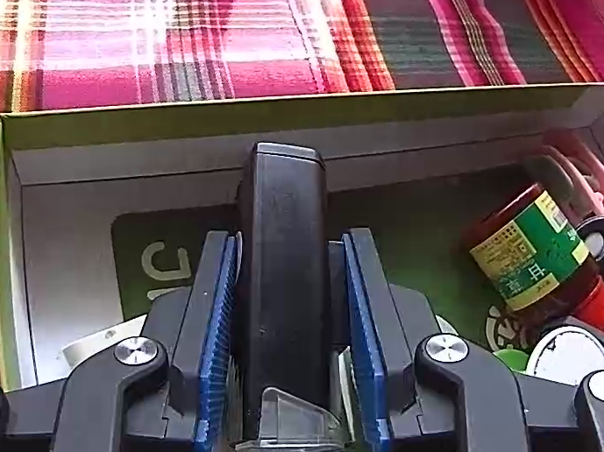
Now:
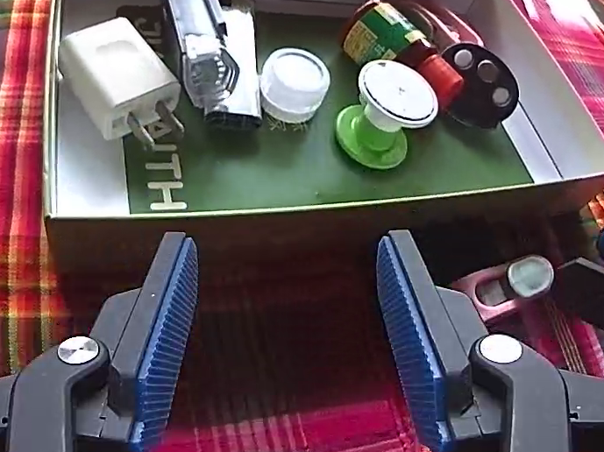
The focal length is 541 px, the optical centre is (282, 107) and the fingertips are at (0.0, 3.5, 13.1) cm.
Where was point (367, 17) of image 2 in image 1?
[524, 216]
